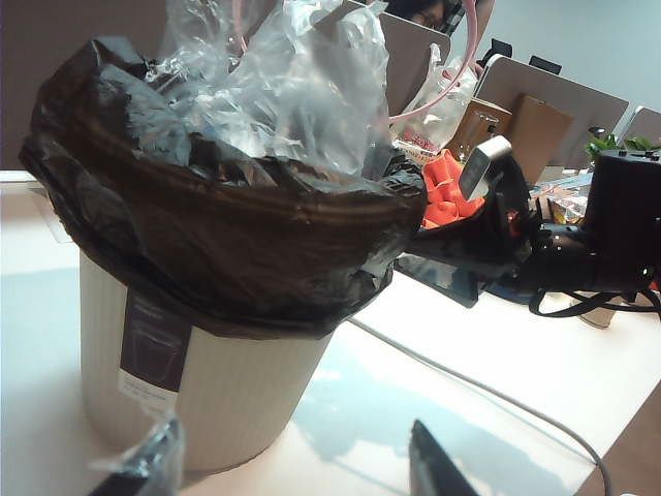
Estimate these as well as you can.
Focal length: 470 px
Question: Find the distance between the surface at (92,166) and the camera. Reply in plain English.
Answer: It's roughly 23.2 centimetres from the lens.

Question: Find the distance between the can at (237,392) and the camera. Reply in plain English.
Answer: It's roughly 32.2 centimetres from the lens.

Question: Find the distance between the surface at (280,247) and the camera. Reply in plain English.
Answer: It's roughly 23.7 centimetres from the lens.

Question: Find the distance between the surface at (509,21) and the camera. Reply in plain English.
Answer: It's roughly 476.2 centimetres from the lens.

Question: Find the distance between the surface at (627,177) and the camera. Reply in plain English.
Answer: It's roughly 34.0 centimetres from the lens.

